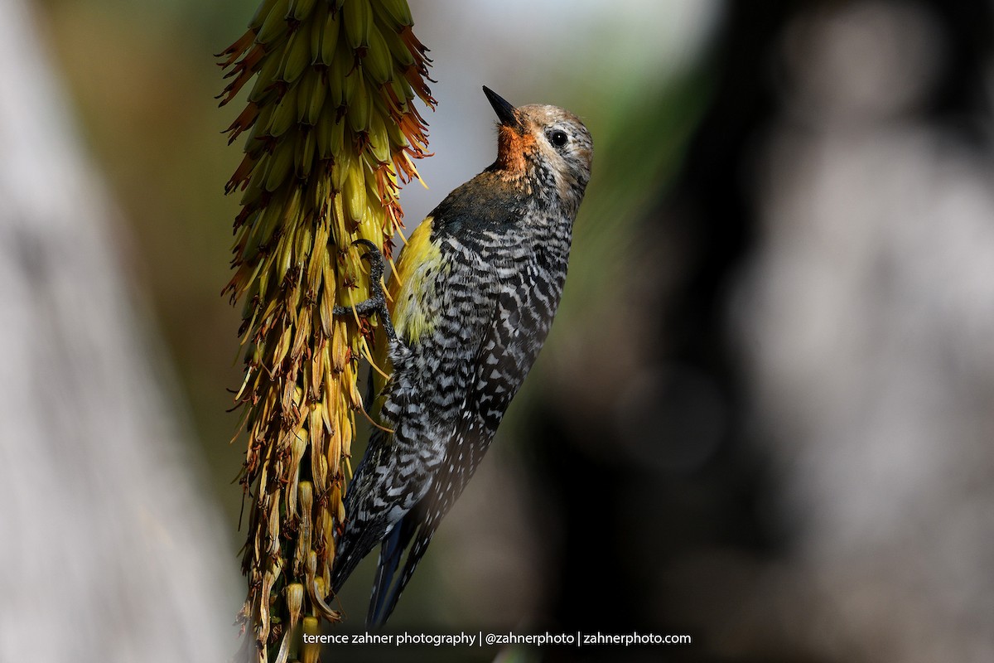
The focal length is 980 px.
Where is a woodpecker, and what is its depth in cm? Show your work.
Pixel: (462, 337)
Opposite edges: (367, 619), (553, 106)
Apparent span = √((553 - 367)² + (619 - 106)²) = 546 px
Real span ≈ 19.0 cm
Distance = focal length × real span / apparent span = 980 × 19.0 / 546 = 34.1 cm
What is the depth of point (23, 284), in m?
0.175
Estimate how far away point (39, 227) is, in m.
0.176
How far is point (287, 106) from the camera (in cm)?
24.3
